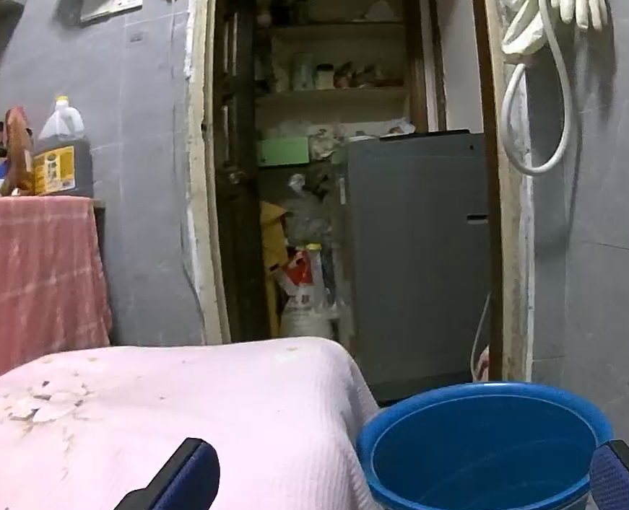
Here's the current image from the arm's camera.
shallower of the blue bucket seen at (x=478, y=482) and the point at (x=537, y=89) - the blue bucket seen at (x=478, y=482)
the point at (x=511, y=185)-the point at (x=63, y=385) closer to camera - the point at (x=63, y=385)
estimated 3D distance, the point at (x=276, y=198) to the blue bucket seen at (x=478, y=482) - 161 cm
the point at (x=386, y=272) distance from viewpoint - 133 cm
